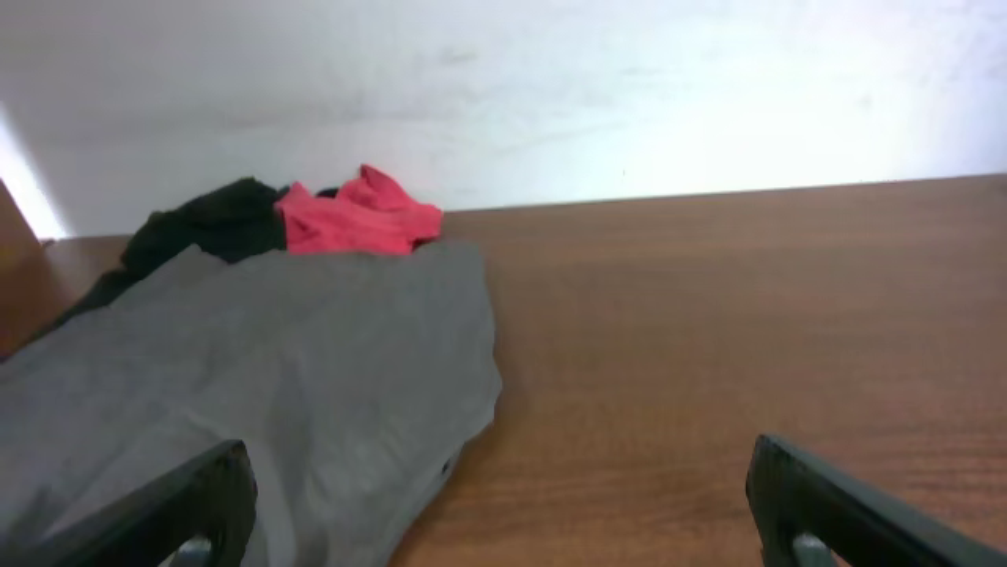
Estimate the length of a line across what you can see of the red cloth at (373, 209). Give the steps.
Actual size ≈ 17.4 cm
Edge pixels: (277, 208), (441, 211)
Apparent size = sqrt((441 - 277)^2 + (211 - 208)^2) = 164 px
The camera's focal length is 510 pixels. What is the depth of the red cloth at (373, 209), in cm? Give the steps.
Depth = focal length * actual size / apparent size = 510 * 17.4 / 164 = 54.1 cm
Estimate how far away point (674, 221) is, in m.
0.561
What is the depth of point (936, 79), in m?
0.556
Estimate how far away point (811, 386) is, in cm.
33.6
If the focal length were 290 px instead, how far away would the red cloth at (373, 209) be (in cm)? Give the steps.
Depth = focal length * actual size / apparent size = 290 * 17.4 / 164 = 30.8 cm
